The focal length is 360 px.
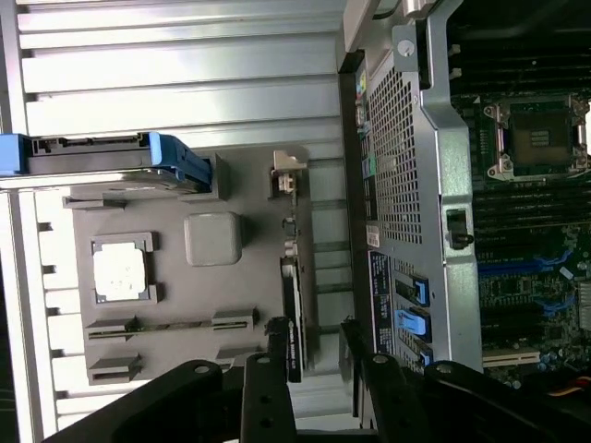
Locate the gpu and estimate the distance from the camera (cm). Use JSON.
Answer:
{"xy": [292, 309], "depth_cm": 26.3}

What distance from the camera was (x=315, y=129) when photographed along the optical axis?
34.1cm

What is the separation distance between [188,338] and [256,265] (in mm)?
91

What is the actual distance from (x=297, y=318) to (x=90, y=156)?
6.59 inches

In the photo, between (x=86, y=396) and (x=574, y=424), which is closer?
(x=574, y=424)

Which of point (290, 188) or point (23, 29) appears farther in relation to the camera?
point (23, 29)

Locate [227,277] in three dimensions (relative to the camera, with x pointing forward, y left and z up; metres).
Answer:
(0.337, 0.062, -0.048)

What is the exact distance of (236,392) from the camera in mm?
98

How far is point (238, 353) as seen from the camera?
1.068ft

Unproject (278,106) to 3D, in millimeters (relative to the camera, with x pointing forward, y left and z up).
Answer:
(340, 15, 112)

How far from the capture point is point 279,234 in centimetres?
33.9

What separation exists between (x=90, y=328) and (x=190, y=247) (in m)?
0.178

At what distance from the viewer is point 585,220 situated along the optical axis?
0.333m

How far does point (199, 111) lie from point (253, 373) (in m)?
0.292

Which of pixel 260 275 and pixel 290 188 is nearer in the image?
pixel 290 188

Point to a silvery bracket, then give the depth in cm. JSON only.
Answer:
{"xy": [284, 163], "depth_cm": 21.7}

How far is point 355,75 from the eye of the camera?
12.74 inches

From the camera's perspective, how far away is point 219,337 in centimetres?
33.5

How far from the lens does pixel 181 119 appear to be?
13.29 inches
